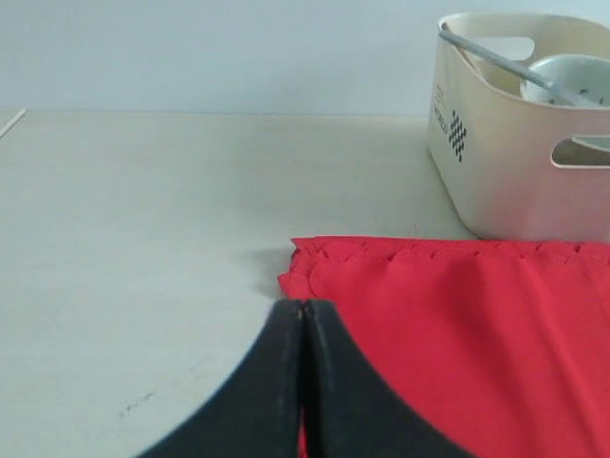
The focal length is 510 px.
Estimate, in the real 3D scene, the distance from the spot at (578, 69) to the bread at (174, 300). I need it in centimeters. I don't see the bread anywhere in the frame.
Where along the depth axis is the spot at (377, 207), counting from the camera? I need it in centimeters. 50.6 cm
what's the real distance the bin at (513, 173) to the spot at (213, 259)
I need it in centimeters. 25.8 cm
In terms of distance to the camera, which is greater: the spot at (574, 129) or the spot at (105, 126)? The spot at (105, 126)
